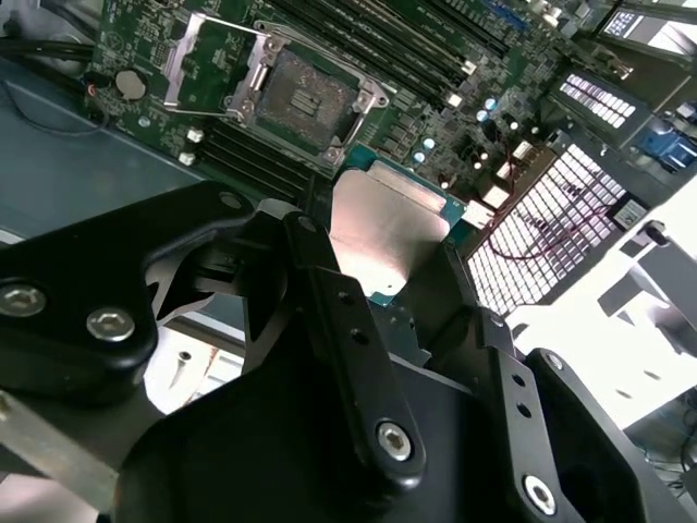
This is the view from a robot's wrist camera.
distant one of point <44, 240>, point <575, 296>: Point <575, 296>
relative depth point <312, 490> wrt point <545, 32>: -0.220 metres
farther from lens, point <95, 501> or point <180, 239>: Point <180, 239>
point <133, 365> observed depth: 0.061 metres
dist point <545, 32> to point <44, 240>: 0.310 metres
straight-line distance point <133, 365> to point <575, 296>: 0.207 metres
